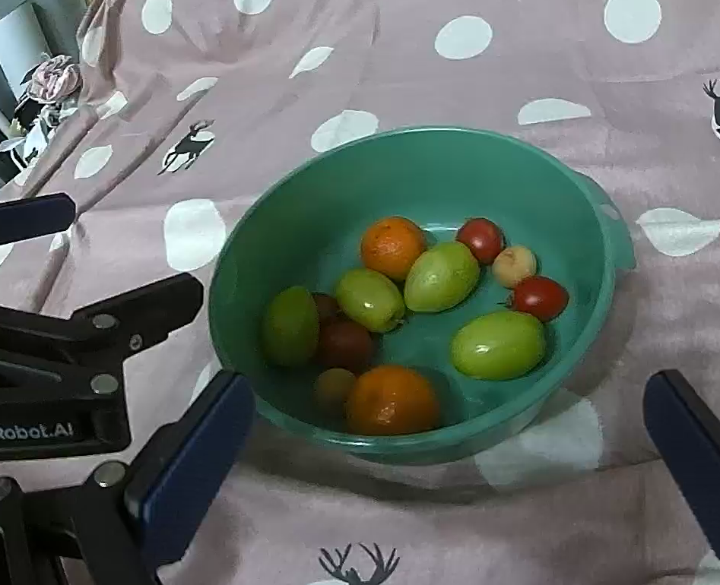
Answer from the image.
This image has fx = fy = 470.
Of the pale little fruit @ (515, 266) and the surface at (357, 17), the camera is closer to the pale little fruit @ (515, 266).
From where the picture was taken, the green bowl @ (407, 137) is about 0.287 m away.
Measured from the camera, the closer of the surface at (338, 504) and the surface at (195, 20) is the surface at (338, 504).
